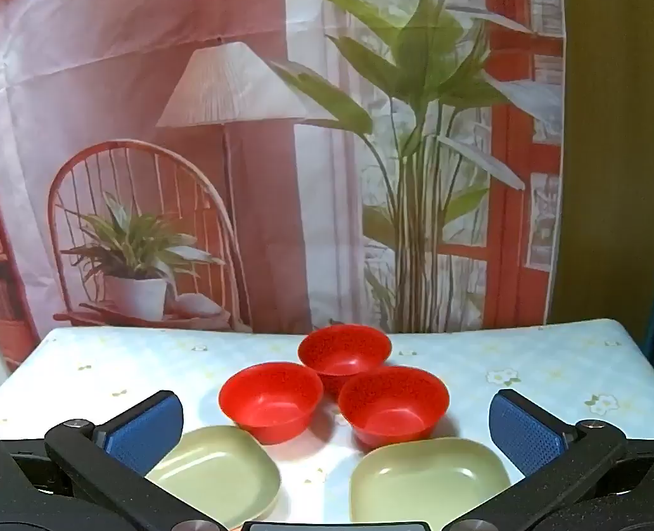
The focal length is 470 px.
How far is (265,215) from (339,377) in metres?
0.316

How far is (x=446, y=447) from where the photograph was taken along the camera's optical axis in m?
0.444

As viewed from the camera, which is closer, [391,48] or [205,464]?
[205,464]

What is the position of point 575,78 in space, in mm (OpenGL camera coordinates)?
(365, 282, -595)

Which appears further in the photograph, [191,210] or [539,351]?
[191,210]

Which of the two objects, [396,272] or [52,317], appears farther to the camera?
[52,317]

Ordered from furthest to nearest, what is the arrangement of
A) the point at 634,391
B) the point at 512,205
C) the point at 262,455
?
the point at 512,205 > the point at 634,391 > the point at 262,455

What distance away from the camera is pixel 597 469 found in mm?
66

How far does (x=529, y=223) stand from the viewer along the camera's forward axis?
26.47 inches

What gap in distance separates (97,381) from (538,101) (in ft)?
2.505

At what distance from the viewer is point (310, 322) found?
32.45 inches

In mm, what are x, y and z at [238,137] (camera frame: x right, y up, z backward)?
(-137, 197, -706)

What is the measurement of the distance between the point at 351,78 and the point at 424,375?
416 mm

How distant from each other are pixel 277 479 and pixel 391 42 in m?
0.569

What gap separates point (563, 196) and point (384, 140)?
0.283m

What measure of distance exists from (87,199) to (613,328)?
3.085 ft

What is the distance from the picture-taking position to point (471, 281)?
28.48 inches

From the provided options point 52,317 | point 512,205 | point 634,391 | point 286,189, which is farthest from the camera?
point 52,317

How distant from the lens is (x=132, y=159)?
2.464 feet

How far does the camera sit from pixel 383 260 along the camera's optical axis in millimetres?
747

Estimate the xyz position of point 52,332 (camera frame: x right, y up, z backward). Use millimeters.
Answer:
(-522, -124, -787)

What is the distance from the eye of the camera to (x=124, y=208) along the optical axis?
2.600 feet

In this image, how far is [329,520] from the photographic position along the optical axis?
40.6 cm
